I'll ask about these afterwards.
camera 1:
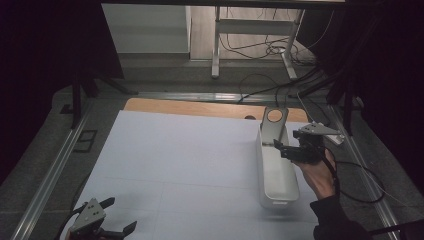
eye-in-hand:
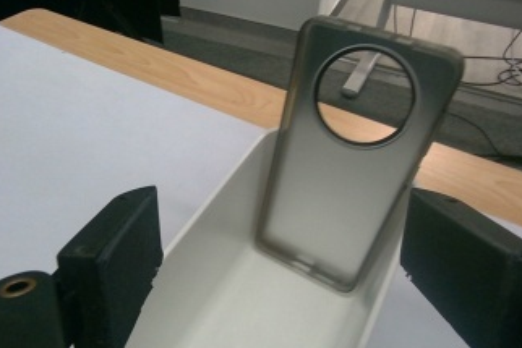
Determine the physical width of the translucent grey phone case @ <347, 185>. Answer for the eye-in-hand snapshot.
3.2 in

